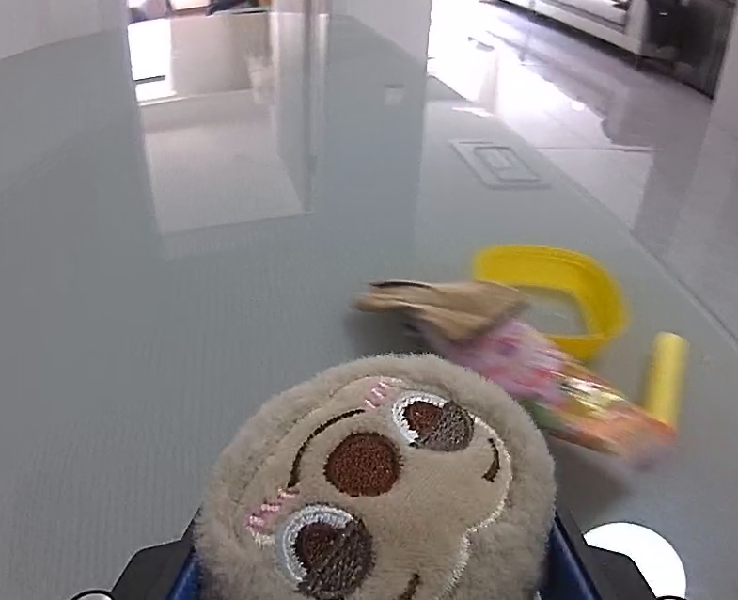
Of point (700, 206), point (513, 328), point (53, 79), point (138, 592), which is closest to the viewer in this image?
point (138, 592)

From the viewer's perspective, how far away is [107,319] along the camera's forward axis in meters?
0.27

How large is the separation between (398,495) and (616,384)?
0.593 ft

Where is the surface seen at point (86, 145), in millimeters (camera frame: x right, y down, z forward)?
(-246, -139, 451)

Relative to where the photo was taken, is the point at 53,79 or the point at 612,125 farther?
the point at 612,125

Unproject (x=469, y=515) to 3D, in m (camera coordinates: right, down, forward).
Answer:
(0.017, 0.036, 0.092)

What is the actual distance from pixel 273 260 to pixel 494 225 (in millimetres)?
137

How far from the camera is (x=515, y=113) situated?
276.8cm

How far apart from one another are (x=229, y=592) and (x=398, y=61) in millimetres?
675

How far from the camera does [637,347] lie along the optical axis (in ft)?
0.86

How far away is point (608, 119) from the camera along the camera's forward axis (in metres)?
2.84

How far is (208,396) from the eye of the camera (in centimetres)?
22.8

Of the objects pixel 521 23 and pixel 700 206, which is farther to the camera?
pixel 521 23

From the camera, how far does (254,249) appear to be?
0.32 metres

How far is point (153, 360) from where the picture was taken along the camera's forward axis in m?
0.24

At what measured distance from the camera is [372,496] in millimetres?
94

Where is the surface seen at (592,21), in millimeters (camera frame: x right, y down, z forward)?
(1862, -2407, 4234)

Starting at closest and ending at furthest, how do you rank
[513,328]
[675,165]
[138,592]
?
[138,592], [513,328], [675,165]

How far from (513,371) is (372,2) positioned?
219.6cm

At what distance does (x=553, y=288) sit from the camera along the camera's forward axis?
29.3cm

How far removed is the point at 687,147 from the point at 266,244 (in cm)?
301.6

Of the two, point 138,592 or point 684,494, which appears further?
point 684,494

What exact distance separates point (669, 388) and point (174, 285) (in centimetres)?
24.4
